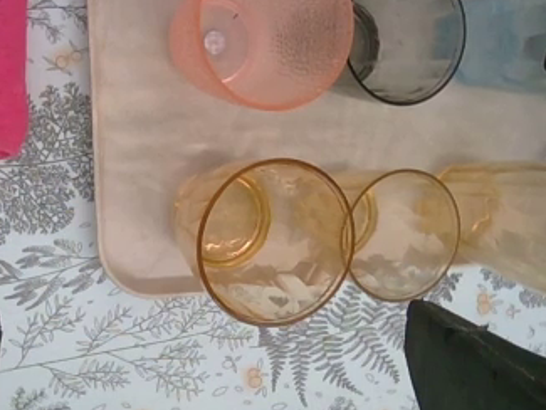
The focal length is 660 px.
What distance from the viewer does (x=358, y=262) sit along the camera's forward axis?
0.428 m

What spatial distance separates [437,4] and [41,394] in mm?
317

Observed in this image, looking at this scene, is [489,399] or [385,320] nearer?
[489,399]

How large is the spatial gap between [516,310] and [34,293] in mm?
352

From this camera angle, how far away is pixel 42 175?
364 millimetres

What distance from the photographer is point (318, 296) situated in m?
0.343

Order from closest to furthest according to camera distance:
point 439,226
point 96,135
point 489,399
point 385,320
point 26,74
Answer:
point 489,399
point 26,74
point 96,135
point 439,226
point 385,320

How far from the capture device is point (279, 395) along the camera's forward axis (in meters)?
0.444

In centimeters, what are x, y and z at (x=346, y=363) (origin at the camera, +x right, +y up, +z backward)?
(5.0, -11.0, -46.2)

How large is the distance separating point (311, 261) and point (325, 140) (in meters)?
0.093

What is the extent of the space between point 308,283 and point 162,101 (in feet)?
0.441

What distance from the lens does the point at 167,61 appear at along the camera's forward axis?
0.381m

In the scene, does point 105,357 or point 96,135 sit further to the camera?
point 105,357

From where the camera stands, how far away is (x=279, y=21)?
0.375 metres

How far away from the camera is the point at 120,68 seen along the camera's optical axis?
14.56 inches

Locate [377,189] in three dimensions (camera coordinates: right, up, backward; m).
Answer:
(0.065, 0.010, -0.432)

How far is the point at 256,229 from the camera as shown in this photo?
413mm

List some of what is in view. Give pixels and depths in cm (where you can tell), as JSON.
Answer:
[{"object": "amber glass", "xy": [273, 241]}, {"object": "tray", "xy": [152, 143], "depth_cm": 38.3}]
